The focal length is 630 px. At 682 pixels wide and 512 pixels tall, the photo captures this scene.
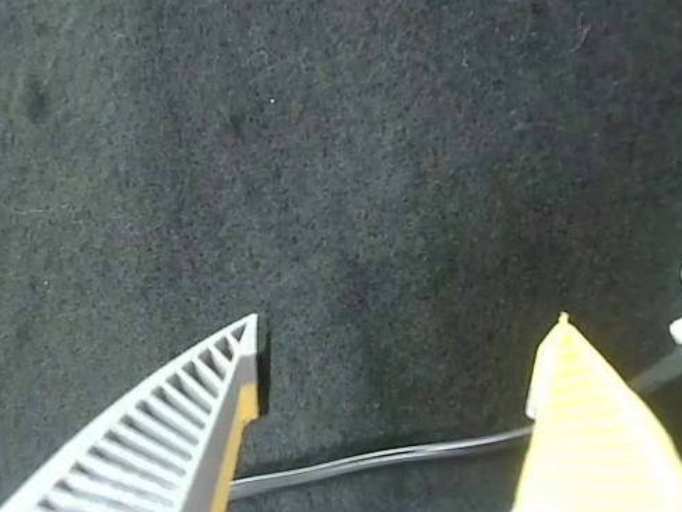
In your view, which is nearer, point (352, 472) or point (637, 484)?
point (637, 484)

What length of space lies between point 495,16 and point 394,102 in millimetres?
28

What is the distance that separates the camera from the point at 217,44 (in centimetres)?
15.3

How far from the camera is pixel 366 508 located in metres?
0.15

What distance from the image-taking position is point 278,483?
0.495ft

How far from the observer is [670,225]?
13.2 cm

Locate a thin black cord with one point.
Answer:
(382, 459)

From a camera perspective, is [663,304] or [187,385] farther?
[663,304]

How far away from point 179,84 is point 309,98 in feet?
0.11

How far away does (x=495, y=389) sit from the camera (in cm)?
14.0

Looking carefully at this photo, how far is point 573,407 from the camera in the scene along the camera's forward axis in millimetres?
106

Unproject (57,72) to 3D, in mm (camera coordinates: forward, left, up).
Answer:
(163, 75, 49)

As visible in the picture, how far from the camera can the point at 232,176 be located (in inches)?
6.01

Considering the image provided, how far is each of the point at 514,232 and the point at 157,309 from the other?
8.7cm

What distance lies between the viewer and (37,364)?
16.6cm

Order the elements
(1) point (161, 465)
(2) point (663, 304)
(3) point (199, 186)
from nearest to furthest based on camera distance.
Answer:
(1) point (161, 465)
(2) point (663, 304)
(3) point (199, 186)

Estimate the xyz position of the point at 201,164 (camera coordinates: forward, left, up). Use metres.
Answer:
(0.154, 0.034, 0.023)

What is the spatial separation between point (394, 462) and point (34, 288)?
0.10 metres
